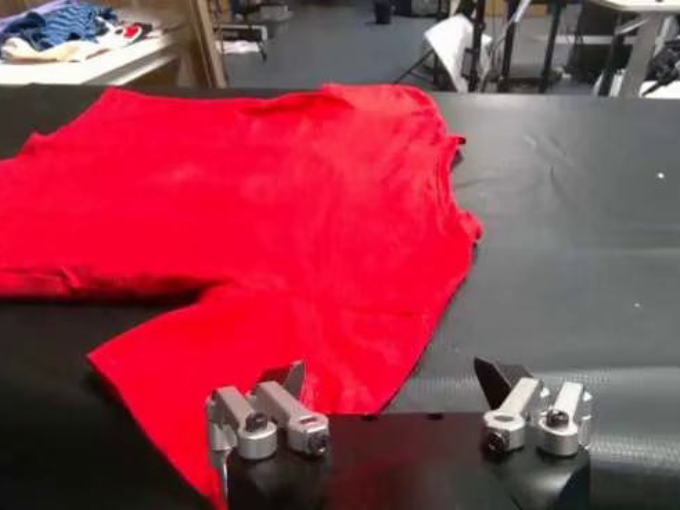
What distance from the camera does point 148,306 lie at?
333 mm

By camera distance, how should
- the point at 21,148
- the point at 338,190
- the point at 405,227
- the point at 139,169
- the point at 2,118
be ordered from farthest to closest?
1. the point at 2,118
2. the point at 21,148
3. the point at 139,169
4. the point at 338,190
5. the point at 405,227

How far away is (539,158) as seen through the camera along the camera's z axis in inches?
19.13

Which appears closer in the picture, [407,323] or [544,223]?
[407,323]

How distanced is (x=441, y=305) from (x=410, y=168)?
0.190 m

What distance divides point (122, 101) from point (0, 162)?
0.633 ft

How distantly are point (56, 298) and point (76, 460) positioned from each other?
14.6 cm

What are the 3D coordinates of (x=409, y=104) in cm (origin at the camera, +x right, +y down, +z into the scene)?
(9.1, -19.4, 58.8)

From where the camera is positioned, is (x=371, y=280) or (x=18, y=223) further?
(x=18, y=223)

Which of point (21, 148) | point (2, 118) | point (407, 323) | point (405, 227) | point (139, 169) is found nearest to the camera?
point (407, 323)

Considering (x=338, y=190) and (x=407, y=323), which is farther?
(x=338, y=190)

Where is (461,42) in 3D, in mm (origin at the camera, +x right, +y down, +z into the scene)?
(861, -1493, 3164)

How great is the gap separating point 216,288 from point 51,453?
0.128 m

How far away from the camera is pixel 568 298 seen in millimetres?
310

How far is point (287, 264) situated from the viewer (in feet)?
1.118

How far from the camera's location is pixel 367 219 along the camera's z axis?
0.381 meters

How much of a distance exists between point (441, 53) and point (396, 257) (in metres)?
3.033

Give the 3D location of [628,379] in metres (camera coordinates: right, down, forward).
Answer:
(0.168, 0.072, 0.252)

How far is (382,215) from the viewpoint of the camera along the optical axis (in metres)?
0.385

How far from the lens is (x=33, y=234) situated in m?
0.389

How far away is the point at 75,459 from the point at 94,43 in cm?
102.2

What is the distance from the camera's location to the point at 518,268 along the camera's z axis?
340 millimetres

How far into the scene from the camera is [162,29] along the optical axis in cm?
118.3
